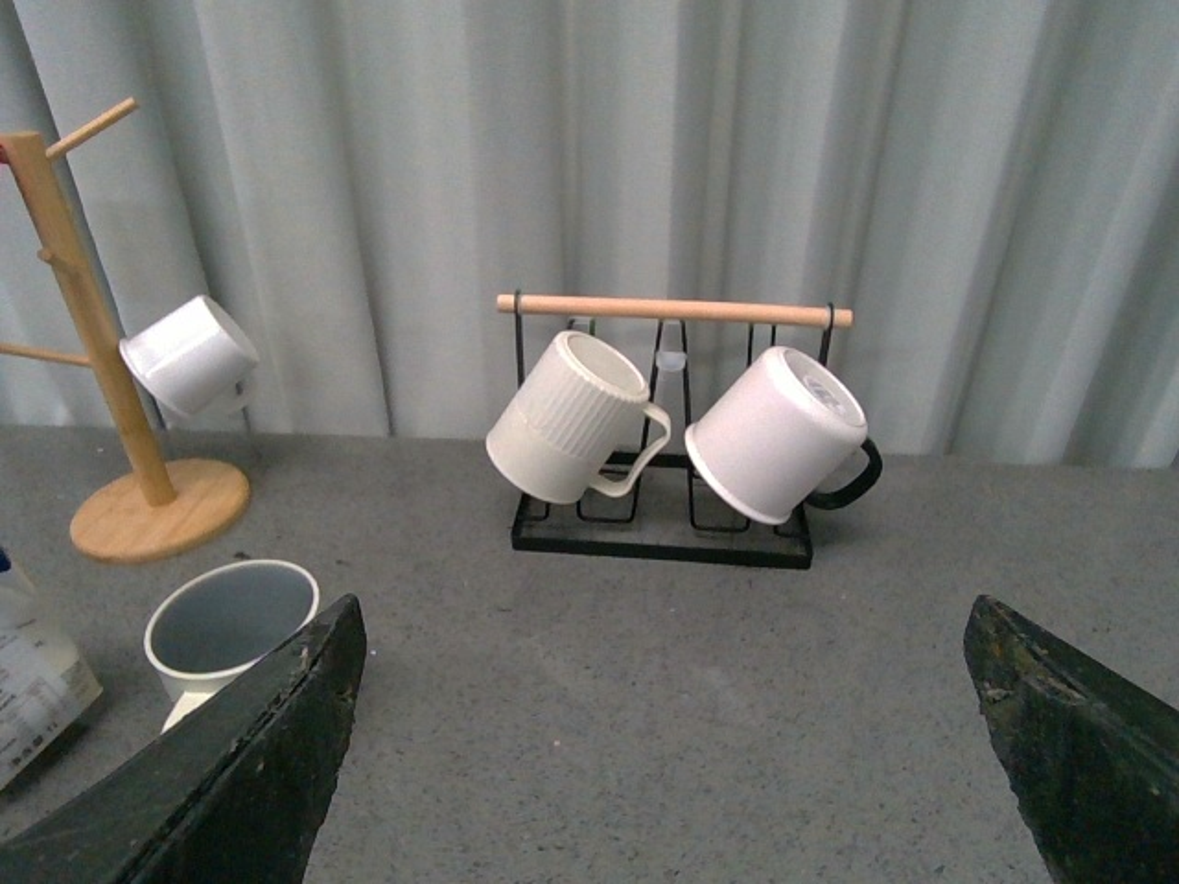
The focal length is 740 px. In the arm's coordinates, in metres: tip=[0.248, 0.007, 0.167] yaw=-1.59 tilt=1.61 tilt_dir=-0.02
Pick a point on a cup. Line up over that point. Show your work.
Cup: pixel (575, 406)
Where the gripper would land: below the image
Error right in the image: about -0.021 m
Error up in the image: about 0.353 m
Image right, in the arm's axes = (cos(yaw), sin(yaw)) = (cos(-1.59), sin(-1.59)) = (-0.019, -1.000)
Image up, in the arm's axes = (-sin(yaw), cos(yaw)) = (1.000, -0.019)
Move = error right * image right + error up * image up = -0.021 * (-0.019, -1.000) + 0.353 * (1.000, -0.019) = (0.353, 0.014) m
New position = tip + move = (0.248, 0.007) + (0.353, 0.014) = (0.601, 0.021) m
Distance to move = sqrt(0.353^2 + 0.014^2) = 0.353 m
Lined up already (within 0.02 m)? 0.353 >= 0.02, so no
